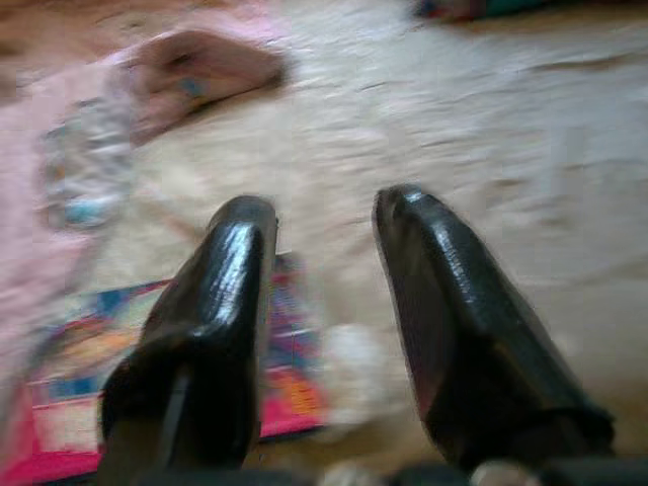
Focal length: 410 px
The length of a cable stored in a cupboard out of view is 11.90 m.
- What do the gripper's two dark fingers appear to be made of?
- They appear to be made of a glossy black plastic or rubber-like material.
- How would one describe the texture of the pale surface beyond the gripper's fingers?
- Wrinkled and uneven
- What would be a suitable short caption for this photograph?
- Gripper above a cluttered pale surface
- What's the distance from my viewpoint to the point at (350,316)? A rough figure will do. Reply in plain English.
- In camera coordinates, the point at (350,316) has a depth of 33 centimetres.
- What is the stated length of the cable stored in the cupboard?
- The stated length of the cable is 11.90 m.
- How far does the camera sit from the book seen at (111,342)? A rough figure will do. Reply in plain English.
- From the viewpoint of this photo, the book seen at (111,342) is 30 centimetres away.
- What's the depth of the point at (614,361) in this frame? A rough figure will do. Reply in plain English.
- The depth of the point at (614,361) is 31 centimetres.
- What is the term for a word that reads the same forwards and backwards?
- A palindrome
